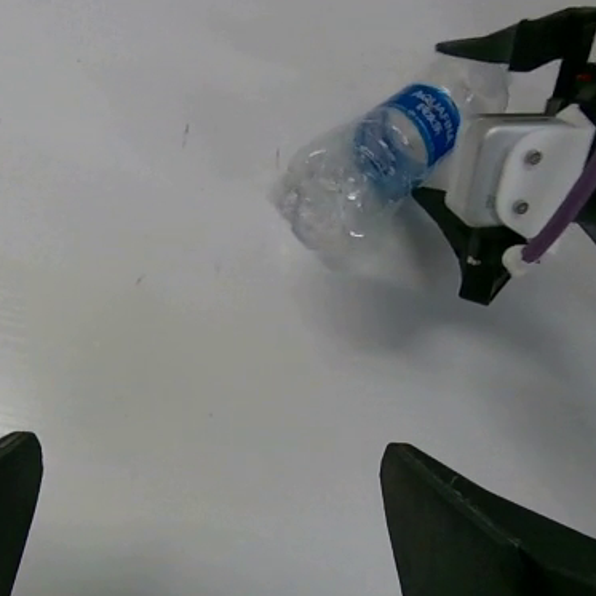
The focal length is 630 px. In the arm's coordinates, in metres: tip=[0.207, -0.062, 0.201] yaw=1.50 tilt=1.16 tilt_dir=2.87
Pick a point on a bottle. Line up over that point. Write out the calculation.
Bottle: pixel (341, 187)
Where the gripper would land: (63, 491)
Offset right in the image ≈ 0.170 m
Offset up in the image ≈ 0.210 m
Image right, in the arm's axes = (cos(yaw), sin(yaw)) = (cos(1.50), sin(1.50)) = (0.071, 0.997)
Image up, in the arm's axes = (-sin(yaw), cos(yaw)) = (-0.997, 0.071)
Move = offset right × image right + offset up × image up = 0.170 × (0.071, 0.997) + 0.210 × (-0.997, 0.071) = (-0.197, 0.184) m
Goal = tip + move = (0.207, -0.062) + (-0.197, 0.184) = (0.010, 0.122) m
Length of the move = √((-0.197)² + 0.184²) = 0.270 m
Already lined up (within 0.02 m)? 0.270 ≥ 0.02, so no
